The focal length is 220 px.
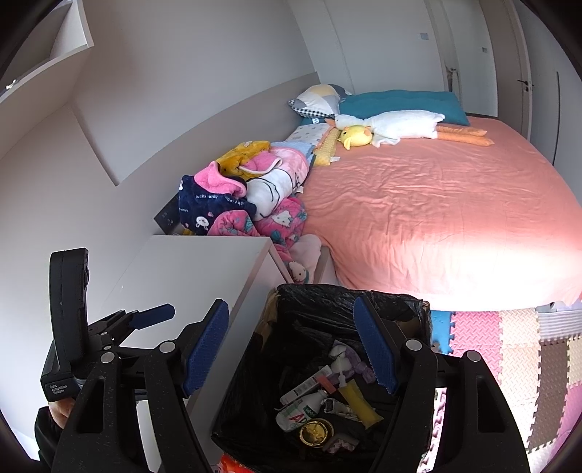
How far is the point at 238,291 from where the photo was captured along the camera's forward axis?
1.234 ft

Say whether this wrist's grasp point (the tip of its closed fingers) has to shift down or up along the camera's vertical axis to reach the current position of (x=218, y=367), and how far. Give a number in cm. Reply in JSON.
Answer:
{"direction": "down", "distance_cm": 16.4}

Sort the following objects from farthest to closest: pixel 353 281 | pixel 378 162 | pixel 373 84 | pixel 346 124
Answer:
pixel 373 84, pixel 346 124, pixel 378 162, pixel 353 281

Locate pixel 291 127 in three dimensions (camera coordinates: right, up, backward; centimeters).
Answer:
(0.2, 92.0, -157.2)

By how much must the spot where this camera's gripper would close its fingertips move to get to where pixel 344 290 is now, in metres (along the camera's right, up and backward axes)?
(0.098, -0.049, -0.279)

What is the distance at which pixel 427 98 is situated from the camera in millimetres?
1175

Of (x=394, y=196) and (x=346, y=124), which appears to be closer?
(x=394, y=196)

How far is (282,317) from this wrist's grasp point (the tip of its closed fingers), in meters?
0.389

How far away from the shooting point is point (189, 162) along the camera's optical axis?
0.792 m

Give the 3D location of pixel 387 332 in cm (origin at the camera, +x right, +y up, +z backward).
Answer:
(4.4, -4.0, -8.9)

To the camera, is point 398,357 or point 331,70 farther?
point 331,70

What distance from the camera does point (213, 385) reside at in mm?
301

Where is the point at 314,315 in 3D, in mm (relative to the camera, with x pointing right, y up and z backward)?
(52, -159, -487)

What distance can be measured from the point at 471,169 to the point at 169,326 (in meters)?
1.323

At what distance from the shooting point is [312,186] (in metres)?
1.054

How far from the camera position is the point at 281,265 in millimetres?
499

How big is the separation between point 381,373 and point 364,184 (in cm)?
98.6

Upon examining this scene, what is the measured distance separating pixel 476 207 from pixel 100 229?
1.323m

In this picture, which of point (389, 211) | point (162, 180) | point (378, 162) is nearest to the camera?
point (162, 180)

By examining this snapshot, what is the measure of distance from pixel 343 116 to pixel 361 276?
3.800 feet

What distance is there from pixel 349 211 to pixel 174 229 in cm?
67.8

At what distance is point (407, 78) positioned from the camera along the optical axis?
1.791m

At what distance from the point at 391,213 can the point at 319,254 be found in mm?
326

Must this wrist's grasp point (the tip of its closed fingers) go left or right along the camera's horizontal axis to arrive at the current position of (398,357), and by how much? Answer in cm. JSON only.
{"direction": "right", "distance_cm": 4.2}

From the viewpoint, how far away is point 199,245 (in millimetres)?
515

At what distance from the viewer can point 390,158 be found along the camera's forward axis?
3.451 ft

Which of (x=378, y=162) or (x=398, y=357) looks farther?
(x=378, y=162)
